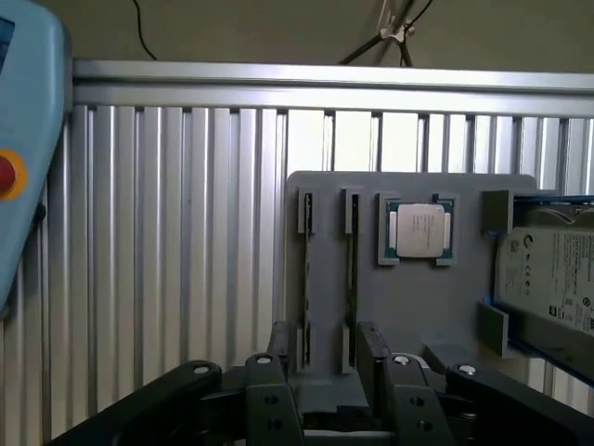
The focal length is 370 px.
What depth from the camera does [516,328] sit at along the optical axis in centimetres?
26.8

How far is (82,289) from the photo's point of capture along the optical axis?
30.8cm

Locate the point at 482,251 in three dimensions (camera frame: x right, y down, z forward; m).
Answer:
(0.155, 0.020, 0.303)

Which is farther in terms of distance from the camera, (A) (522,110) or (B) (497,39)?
(B) (497,39)

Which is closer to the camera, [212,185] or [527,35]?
[212,185]

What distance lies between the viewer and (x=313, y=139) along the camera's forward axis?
0.308 m

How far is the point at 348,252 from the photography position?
0.990ft

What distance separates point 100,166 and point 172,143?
6.4 centimetres

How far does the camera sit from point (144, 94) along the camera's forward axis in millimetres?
305

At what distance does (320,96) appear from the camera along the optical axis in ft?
1.006

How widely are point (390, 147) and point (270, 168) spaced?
0.103m

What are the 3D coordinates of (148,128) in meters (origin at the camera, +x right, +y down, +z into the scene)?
(-0.125, -0.083, 0.306)

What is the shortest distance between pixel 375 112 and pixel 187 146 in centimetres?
16.2

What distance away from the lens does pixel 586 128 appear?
0.310 m

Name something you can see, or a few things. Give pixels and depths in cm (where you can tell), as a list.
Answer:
- red button [6,174]
- square processor chip [420,230]: 28.8 cm

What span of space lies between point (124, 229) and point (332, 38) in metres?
1.007

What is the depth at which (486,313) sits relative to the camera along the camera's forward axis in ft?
0.955

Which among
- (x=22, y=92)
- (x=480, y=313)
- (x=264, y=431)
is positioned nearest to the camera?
(x=264, y=431)
